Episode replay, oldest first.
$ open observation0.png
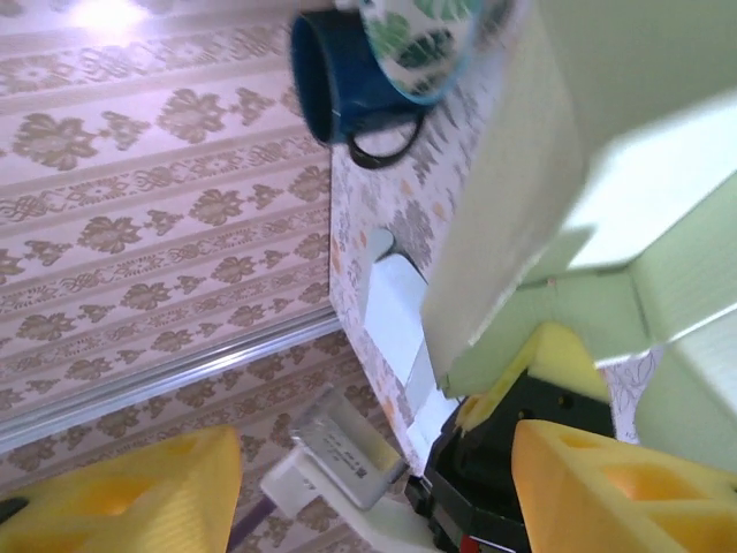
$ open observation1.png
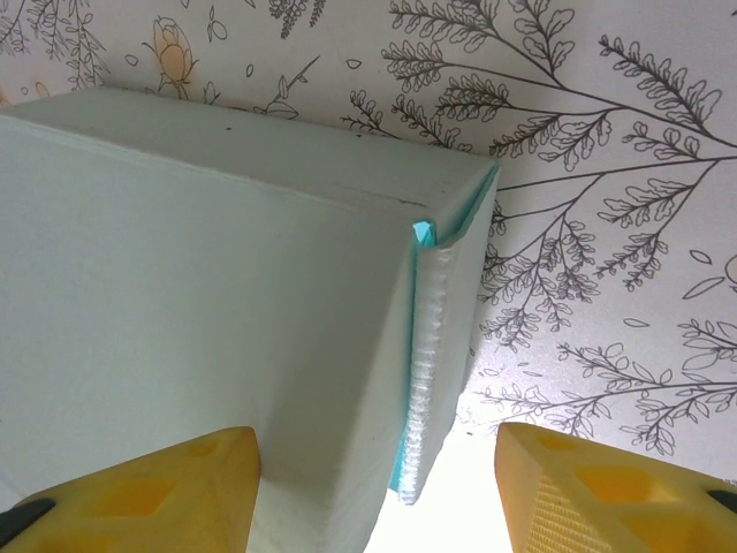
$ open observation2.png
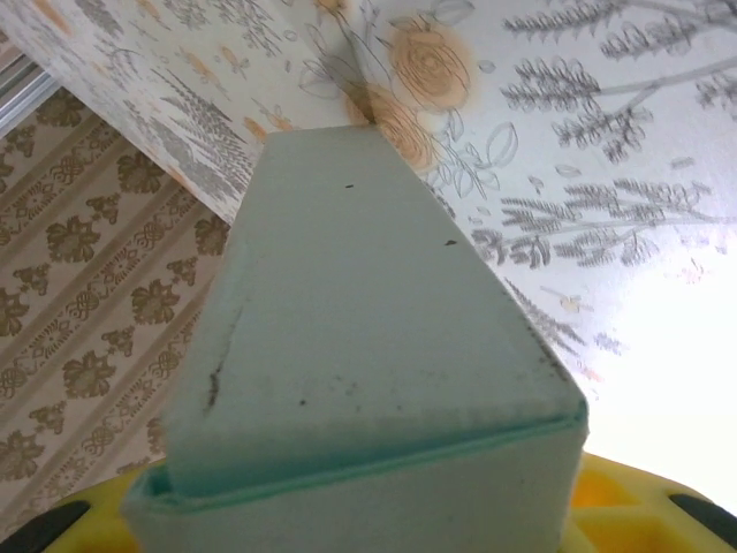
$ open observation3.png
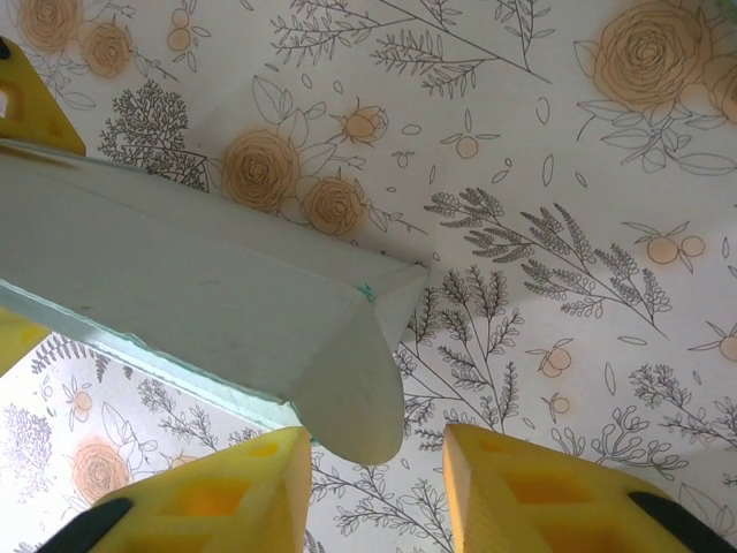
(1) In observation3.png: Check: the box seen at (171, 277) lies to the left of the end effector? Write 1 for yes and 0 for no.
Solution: 1
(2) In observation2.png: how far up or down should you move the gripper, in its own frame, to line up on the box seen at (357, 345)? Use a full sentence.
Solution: In the end effector frame, the vertical misalignment between the approach axis and the box seen at (357, 345) is 4.1 cm up.
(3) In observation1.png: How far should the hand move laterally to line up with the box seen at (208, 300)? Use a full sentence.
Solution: The left/right gap between the gripper fingers and the box seen at (208, 300) measures 3.6 cm left.
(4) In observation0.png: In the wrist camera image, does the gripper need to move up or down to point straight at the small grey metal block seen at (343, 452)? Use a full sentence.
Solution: In the wrist camera frame, the gripper points at the small grey metal block seen at (343, 452) by going down.
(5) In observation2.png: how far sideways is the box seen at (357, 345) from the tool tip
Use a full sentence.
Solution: The lateral shift required before the jaws line up with the box seen at (357, 345) is 0.3 cm left.
